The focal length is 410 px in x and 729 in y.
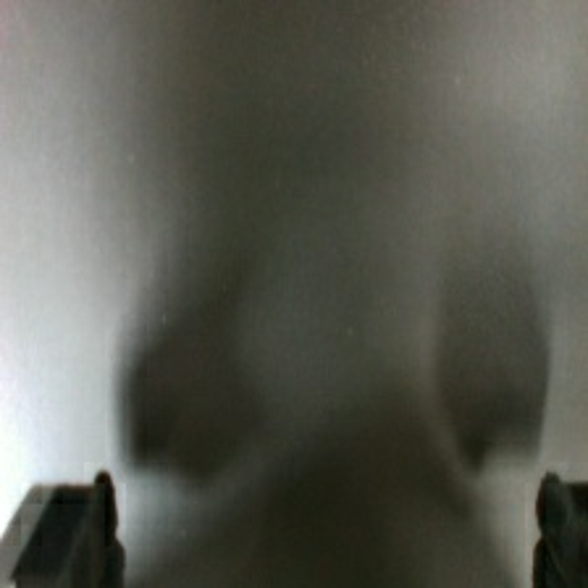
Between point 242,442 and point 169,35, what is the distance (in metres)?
0.050

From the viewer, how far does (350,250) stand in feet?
0.280

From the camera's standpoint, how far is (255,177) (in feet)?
0.271

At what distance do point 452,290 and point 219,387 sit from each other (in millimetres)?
51

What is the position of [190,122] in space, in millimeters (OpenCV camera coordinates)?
(-21, -18, 80)

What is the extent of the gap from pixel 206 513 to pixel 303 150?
5.2cm

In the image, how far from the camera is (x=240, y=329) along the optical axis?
8.8cm

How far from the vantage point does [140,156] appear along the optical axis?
81mm

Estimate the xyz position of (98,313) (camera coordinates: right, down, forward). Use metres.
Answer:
(-0.042, 0.003, 0.087)

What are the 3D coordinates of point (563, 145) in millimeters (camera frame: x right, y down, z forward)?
(52, -16, 82)

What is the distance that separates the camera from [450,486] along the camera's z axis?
9.5 cm

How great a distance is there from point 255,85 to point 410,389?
49mm

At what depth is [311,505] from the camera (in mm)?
96

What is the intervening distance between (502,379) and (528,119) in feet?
0.102

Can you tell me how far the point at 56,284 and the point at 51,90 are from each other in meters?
0.022

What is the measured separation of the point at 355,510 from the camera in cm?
9.6

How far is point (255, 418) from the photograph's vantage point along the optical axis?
0.092 meters

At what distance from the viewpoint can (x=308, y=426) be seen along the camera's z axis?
92mm
